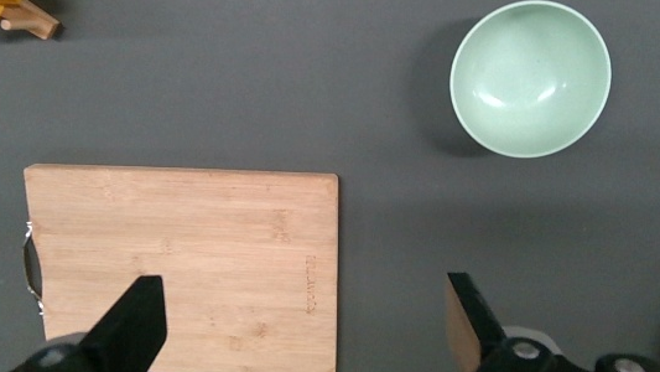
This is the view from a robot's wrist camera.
**Question:** How far is the cutting board at (240, 244) from where the fingertips are (m)? Roughly is fine.
**Answer:** roughly 0.36 m

